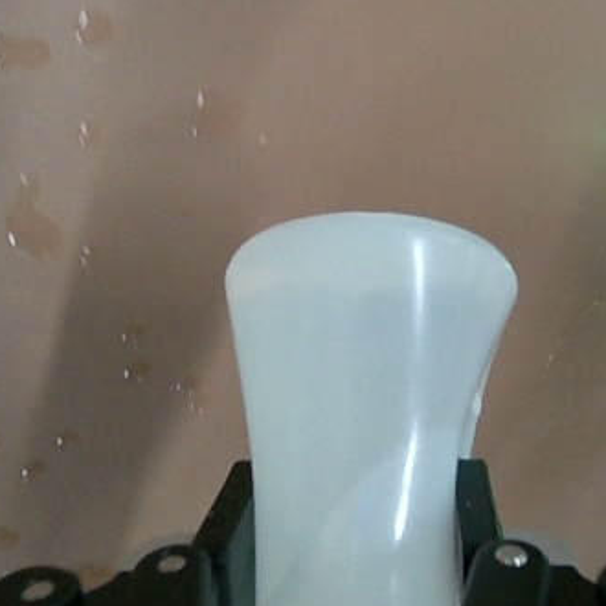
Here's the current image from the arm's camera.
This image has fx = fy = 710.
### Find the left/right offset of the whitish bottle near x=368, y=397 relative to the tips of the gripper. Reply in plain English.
0.3 centimetres right to line up with the whitish bottle near x=368, y=397.

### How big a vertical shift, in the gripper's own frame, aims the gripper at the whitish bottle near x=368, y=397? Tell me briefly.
Jog 3.3 centimetres up.

